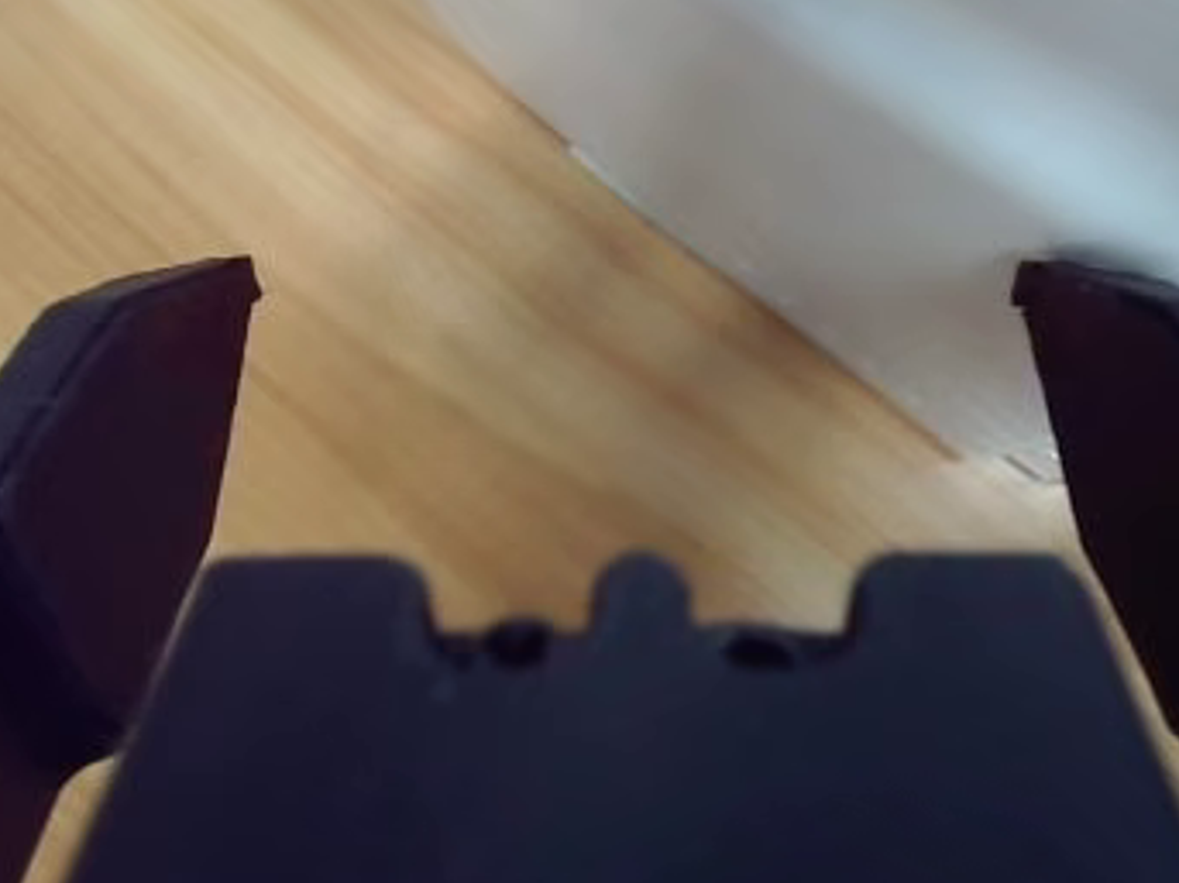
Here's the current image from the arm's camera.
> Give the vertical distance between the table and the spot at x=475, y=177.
0.0 cm
